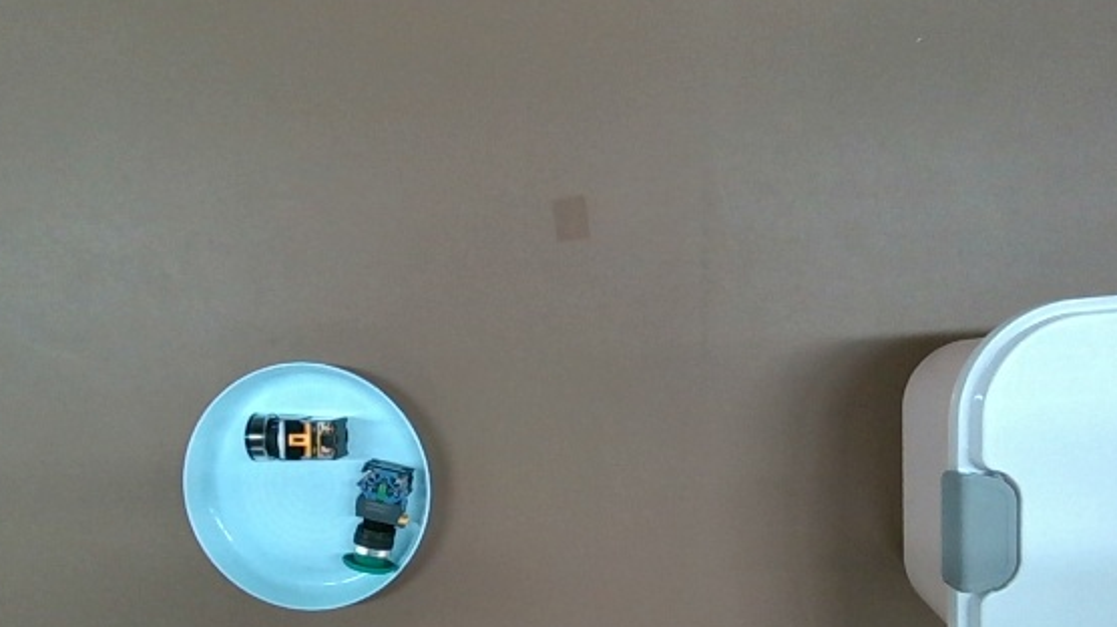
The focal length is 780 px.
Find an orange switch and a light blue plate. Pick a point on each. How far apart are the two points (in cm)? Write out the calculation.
Orange switch: pixel (300, 437), depth ~ 54.8 cm
Light blue plate: pixel (236, 533), depth ~ 59.1 cm
Offset across the image ~ 9.6 cm
Depth offset = 59.1 - 54.8 = 4.3 cm
Total distance = sqrt(offset across the image**2 + depth offset**2) = sqrt(9.6**2 + 4.3**2) = 10.5 cm
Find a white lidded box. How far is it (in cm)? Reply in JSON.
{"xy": [1081, 513], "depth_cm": 40.4}
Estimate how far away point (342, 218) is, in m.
0.56
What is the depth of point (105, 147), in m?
0.57
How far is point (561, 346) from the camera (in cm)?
56.5
